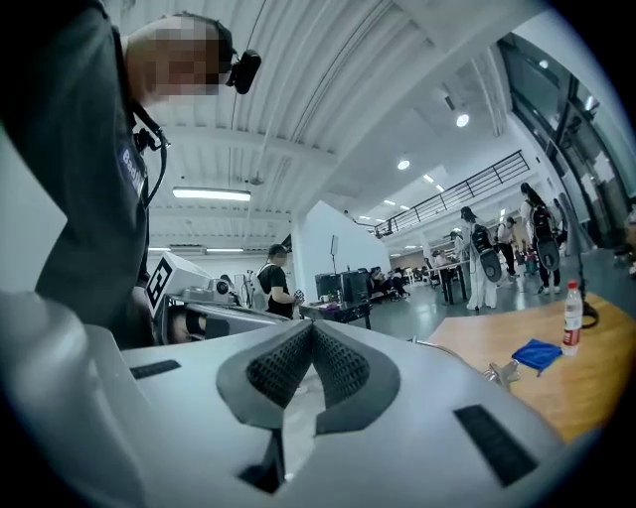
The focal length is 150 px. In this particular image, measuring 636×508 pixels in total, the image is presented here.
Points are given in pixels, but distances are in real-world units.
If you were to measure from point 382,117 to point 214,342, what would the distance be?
1.998 m

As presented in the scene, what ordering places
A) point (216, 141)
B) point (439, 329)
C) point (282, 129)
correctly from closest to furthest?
point (439, 329), point (216, 141), point (282, 129)

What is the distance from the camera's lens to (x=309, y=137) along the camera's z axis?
1.675 metres

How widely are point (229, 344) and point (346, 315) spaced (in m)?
1.637

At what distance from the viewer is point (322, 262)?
3451mm

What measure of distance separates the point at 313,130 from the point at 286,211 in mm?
2159

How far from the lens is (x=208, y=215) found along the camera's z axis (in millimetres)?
2823

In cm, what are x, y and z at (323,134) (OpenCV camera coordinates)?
(8.1, -150.9, 164.8)

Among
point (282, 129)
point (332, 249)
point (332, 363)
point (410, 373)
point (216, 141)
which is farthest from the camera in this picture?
point (332, 249)

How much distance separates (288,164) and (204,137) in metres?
1.215

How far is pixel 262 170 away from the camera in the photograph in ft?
6.911

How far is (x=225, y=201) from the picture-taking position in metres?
2.746

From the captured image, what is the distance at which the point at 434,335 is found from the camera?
0.646m

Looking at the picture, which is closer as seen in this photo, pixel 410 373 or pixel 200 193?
pixel 410 373

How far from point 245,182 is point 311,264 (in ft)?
6.869

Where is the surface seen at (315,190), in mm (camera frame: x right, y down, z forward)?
(-29, -1049, 2498)

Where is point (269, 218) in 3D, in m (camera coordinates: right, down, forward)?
(-1.114, -0.769, 3.405)

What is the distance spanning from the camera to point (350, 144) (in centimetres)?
166.7

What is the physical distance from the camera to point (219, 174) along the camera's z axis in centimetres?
196.7

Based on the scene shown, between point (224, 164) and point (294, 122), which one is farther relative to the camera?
point (224, 164)

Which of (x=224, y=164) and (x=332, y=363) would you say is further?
(x=224, y=164)

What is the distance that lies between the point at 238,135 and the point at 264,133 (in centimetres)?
32.2

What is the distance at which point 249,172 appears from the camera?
2.092 meters
